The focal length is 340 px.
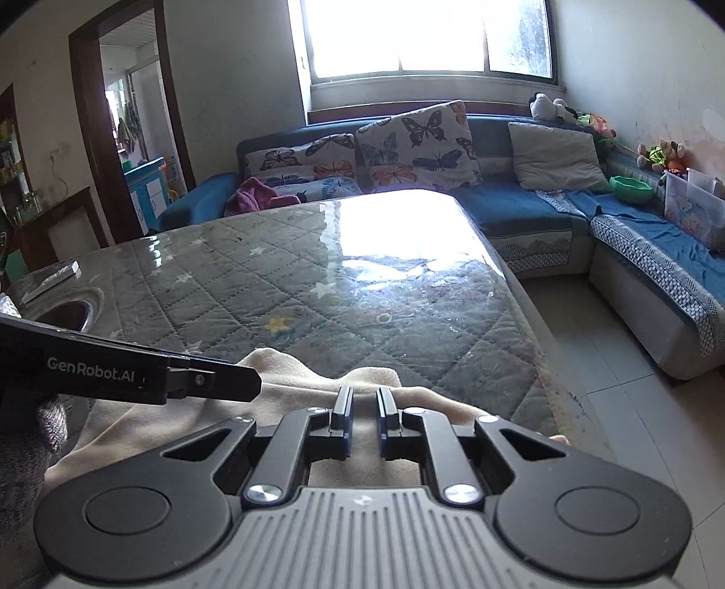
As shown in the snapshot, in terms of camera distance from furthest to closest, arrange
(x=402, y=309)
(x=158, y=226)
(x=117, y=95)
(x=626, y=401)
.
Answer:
(x=117, y=95), (x=158, y=226), (x=626, y=401), (x=402, y=309)

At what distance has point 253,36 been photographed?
1369 mm

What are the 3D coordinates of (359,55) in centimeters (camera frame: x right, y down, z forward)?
(-3.6, -198.4, 202.7)

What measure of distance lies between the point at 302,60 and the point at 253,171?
0.843 m

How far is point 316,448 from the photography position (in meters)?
0.090

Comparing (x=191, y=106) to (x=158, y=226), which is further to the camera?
(x=191, y=106)

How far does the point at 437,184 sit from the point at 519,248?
582 mm

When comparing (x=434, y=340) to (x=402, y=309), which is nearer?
(x=434, y=340)

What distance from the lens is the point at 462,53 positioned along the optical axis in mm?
1985

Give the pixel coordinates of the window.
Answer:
[426,36]

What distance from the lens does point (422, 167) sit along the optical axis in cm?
160.8

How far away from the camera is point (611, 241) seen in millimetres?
1076

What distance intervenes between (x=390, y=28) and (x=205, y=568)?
2898mm

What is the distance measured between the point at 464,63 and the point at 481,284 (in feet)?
8.890

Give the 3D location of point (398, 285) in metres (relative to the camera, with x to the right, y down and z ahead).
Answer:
(0.031, -0.026, 0.301)

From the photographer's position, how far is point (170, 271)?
1.296 ft

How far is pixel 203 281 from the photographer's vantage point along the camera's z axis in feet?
1.176

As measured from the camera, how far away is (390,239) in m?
0.381
